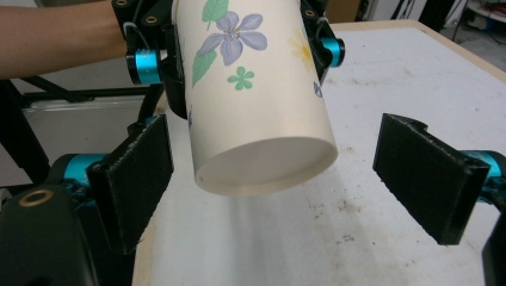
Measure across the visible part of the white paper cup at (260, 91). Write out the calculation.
Actual size: about 5.5 cm
Endpoints: (186, 101), (319, 84)
Size in pixels = sqrt((319 - 186)^2 + (101 - 84)^2) = 134 px
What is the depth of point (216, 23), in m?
0.103
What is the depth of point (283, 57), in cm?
9.9
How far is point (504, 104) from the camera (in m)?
0.353
